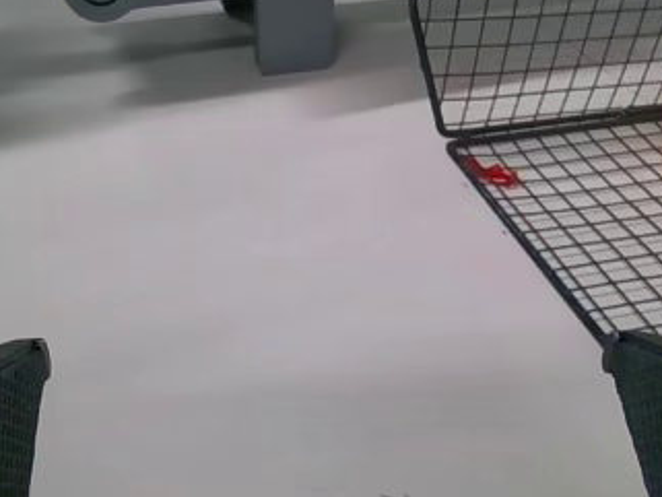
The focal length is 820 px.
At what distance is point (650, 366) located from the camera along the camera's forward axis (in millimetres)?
95

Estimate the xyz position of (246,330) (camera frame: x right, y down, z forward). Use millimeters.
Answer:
(-30, 29, 283)

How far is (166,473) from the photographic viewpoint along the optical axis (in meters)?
0.228

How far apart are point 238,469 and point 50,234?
14.8 cm

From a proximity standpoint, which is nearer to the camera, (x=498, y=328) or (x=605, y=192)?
(x=498, y=328)

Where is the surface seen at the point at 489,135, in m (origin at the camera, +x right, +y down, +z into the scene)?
(0.076, -0.054, 0.409)

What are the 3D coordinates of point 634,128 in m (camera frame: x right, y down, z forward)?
(0.149, -0.058, 0.420)

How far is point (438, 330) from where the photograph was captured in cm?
28.8

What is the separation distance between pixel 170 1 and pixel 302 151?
0.107m

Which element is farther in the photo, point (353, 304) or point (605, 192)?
point (605, 192)

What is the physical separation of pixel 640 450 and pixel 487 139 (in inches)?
12.34

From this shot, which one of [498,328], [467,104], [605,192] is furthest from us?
[467,104]

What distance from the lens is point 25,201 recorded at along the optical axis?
34.7cm

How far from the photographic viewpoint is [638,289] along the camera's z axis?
0.313m

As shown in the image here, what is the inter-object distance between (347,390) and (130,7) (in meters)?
0.247

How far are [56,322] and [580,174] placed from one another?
240 millimetres

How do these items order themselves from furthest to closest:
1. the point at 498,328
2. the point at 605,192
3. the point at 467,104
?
the point at 467,104 > the point at 605,192 > the point at 498,328

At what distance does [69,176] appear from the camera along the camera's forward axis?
14.34 inches

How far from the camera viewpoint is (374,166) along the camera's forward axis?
38.0cm

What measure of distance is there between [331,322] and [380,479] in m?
0.071

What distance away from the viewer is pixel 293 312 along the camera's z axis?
0.291m

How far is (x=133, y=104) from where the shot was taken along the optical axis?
0.425 meters
